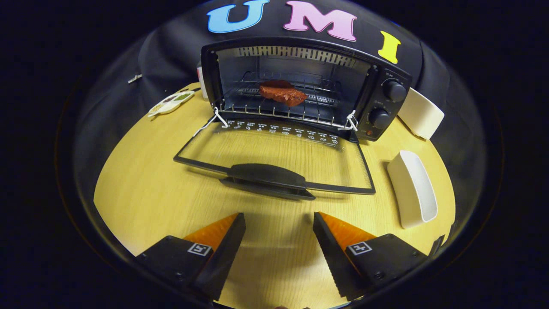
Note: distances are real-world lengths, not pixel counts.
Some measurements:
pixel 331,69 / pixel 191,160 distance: 40.4 centimetres.
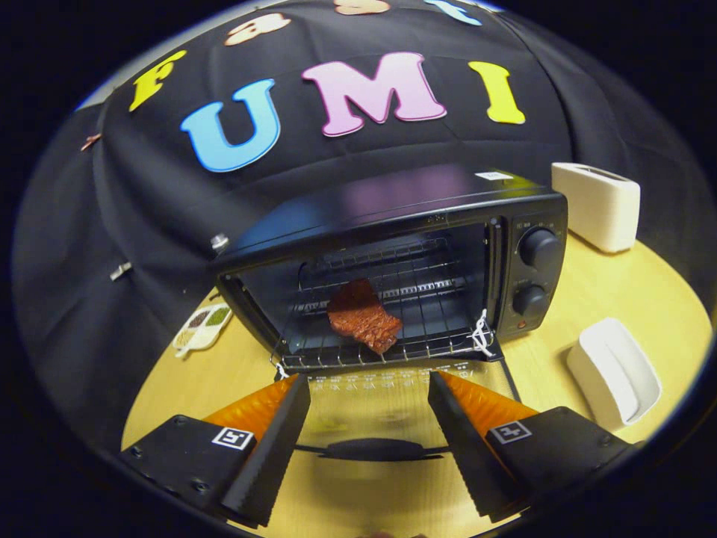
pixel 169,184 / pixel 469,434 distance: 92.3 centimetres.
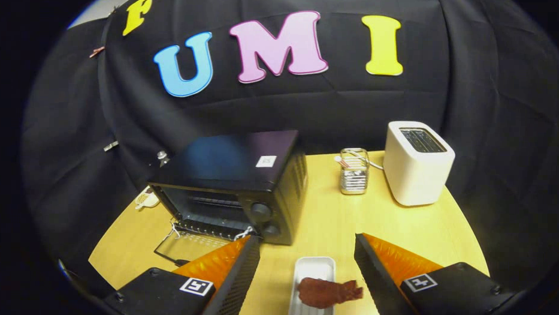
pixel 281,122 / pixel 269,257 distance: 61.2 centimetres.
